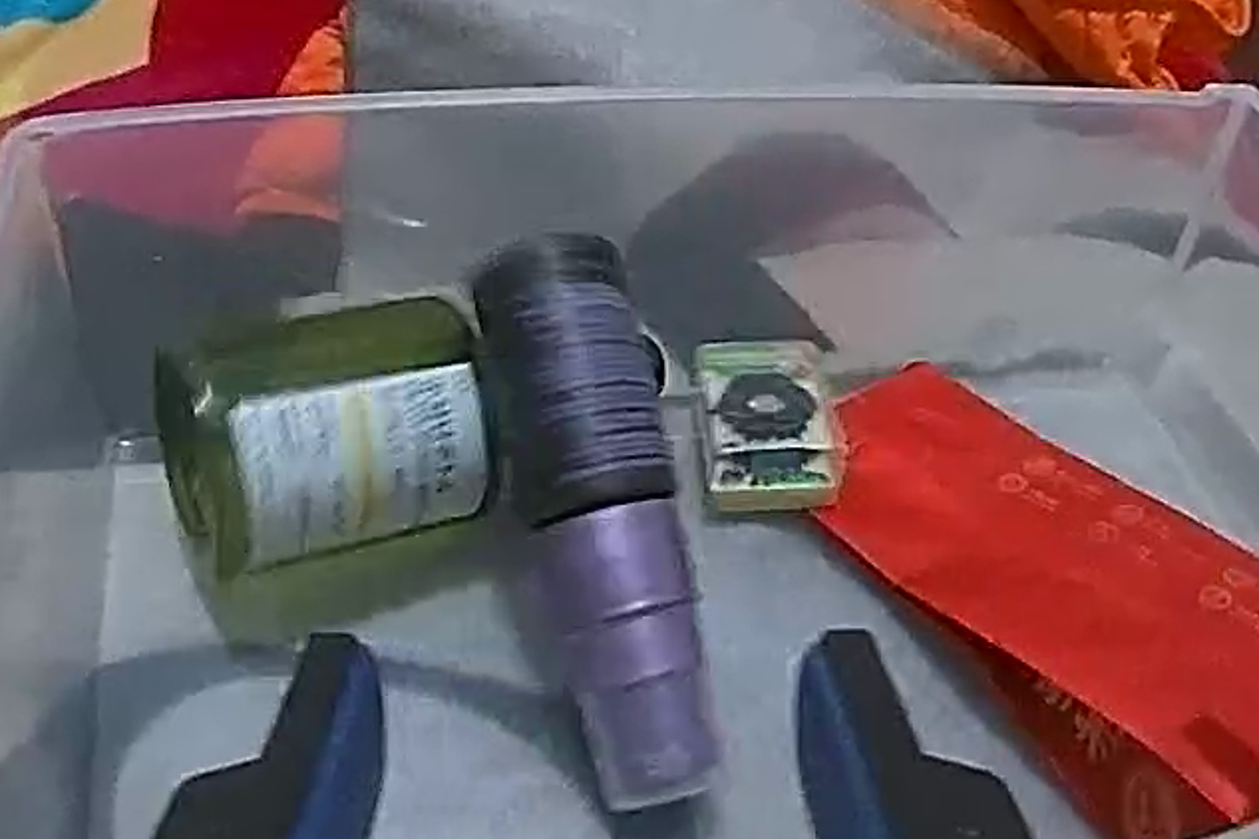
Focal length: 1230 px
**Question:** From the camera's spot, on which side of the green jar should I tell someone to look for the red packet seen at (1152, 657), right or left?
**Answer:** right

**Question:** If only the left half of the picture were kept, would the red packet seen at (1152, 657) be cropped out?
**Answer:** yes

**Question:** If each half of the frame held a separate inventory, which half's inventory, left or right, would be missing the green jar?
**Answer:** right

